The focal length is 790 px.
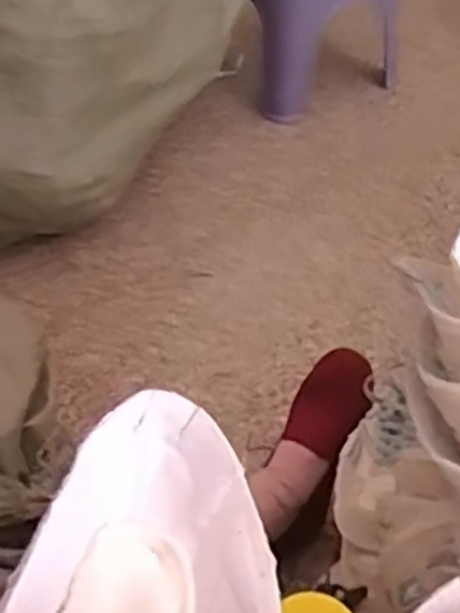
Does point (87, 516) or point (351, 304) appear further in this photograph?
point (351, 304)

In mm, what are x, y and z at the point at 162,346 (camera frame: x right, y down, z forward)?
(-99, 57, 1170)

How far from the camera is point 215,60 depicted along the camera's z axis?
51.64 inches

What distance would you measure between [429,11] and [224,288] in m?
1.036

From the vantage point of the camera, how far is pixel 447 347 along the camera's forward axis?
0.545m

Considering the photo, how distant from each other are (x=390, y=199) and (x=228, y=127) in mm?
364

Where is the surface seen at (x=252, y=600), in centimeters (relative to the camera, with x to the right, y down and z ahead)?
(1.2, 16.1, 45.3)

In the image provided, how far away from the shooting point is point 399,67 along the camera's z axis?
1597mm

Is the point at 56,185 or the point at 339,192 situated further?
the point at 339,192

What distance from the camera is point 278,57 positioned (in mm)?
1473

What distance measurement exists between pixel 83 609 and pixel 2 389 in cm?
40.2

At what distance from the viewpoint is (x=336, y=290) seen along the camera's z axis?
1.245 metres

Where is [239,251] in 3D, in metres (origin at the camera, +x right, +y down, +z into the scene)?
(0.015, -0.089, 1.274)

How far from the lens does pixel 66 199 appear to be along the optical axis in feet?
3.847

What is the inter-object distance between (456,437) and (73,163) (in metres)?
0.786

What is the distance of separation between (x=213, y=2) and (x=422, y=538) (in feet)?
3.127

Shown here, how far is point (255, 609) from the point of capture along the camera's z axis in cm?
45.1

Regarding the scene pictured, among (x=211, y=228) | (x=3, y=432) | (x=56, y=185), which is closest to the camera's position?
(x=3, y=432)

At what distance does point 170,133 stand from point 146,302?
0.384 metres

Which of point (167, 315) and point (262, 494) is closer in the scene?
point (262, 494)

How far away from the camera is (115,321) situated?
1.218 meters

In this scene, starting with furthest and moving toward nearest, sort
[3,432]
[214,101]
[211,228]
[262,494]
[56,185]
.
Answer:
[214,101]
[211,228]
[56,185]
[262,494]
[3,432]

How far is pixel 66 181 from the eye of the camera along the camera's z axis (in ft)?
3.810
